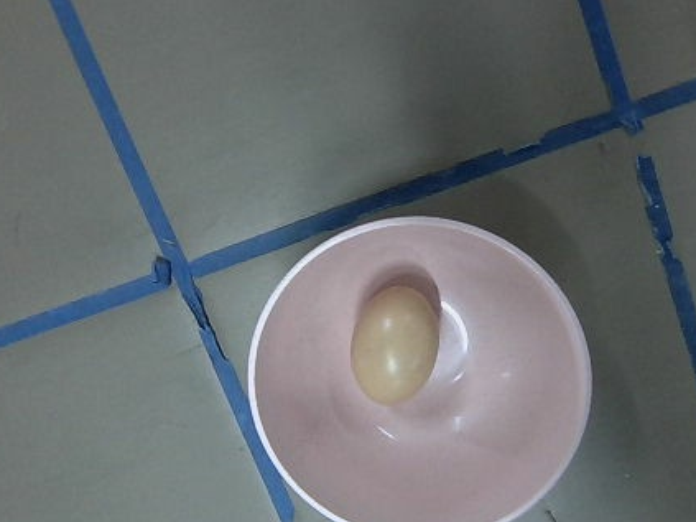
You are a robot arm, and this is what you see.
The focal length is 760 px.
camera-to-pink bowl distance = 37.8 cm
the egg depth (from camera) = 36.6 cm
the egg width estimate = 4.2 cm
